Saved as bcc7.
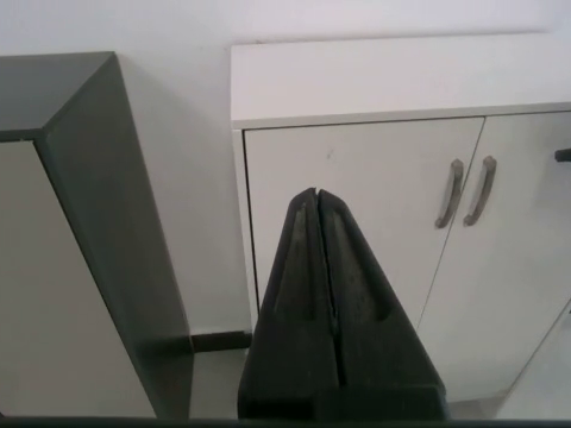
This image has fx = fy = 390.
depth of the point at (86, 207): 38.0 cm
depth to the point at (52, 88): 38.3 cm
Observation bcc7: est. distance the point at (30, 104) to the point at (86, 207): 10.3 cm
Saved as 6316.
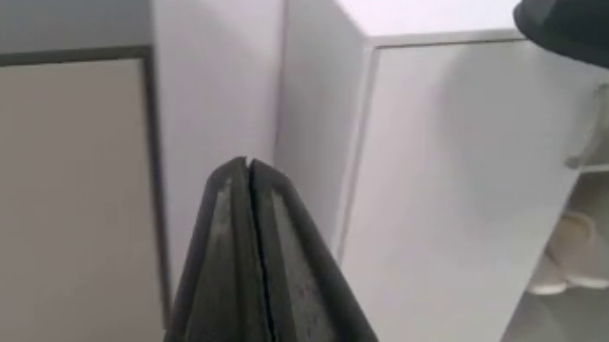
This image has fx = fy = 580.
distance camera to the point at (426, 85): 46.1 cm
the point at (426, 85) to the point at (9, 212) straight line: 33.9 cm
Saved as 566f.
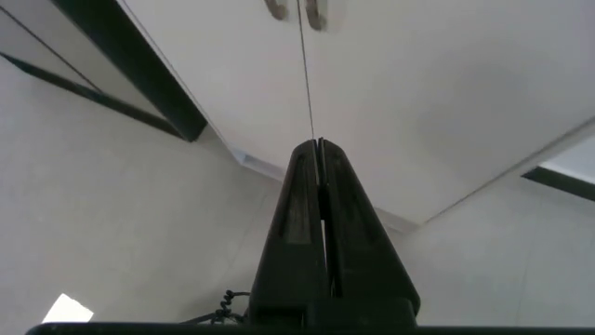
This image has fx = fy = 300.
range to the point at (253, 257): 72.7 cm
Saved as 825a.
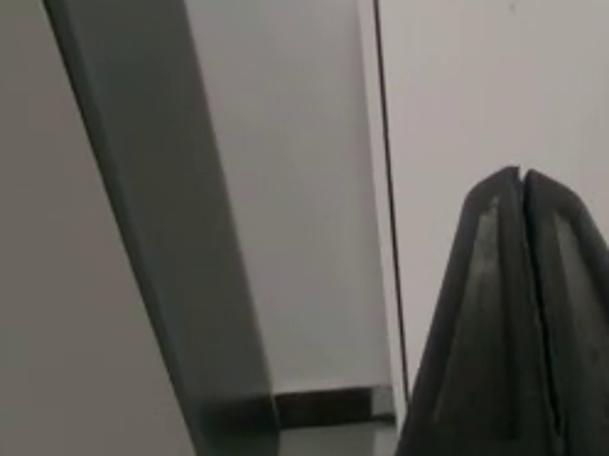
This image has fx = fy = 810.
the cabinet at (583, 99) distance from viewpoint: 45.2 cm
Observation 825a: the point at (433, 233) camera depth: 51.5 cm
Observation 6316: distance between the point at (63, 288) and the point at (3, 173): 13.2 cm
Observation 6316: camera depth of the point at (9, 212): 43.3 cm
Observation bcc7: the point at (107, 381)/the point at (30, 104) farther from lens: the point at (107, 381)
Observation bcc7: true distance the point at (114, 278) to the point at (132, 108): 24.7 cm
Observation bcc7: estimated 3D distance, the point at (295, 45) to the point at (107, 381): 51.1 cm
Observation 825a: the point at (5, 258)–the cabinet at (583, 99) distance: 36.4 cm
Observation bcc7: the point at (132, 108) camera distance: 54.8 cm
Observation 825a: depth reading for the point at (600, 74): 44.1 cm
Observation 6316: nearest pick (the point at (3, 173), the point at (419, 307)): the point at (3, 173)
